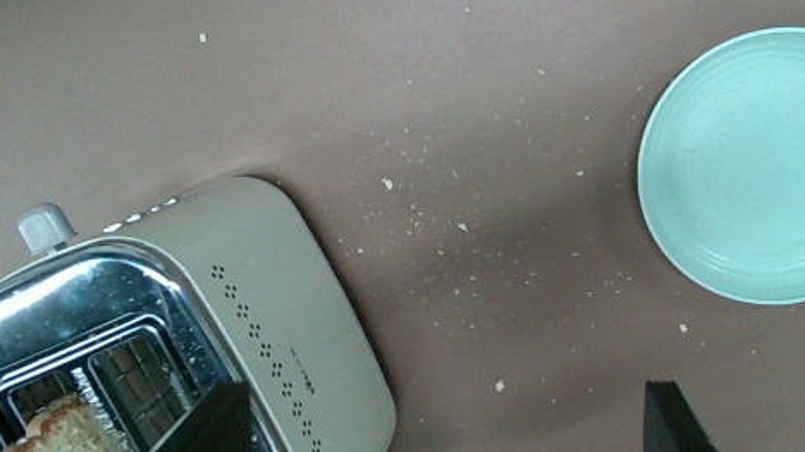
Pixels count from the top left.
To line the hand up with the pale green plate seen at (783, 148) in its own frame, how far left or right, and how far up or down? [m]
Right 0.220 m, then up 0.031 m

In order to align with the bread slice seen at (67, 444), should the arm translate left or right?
Left

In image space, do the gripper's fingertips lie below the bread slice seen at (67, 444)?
No

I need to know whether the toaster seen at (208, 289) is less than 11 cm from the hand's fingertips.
No

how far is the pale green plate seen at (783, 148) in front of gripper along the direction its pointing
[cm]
31.9 cm

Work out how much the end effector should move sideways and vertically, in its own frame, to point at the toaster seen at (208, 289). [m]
Left 0.142 m, then down 0.033 m

